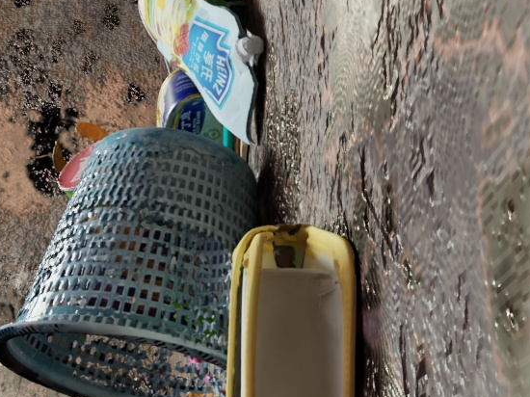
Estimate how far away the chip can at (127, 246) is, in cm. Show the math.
Edges: (137, 128), (137, 353)
Actual size across the view ≈ 23.1 cm
Size in the image = 353 - 128 = 225 px
Focal length ≈ 880 px
Depth = focal length * actual size / size in the image = 880 * 23.1 / 225 = 90.3 cm
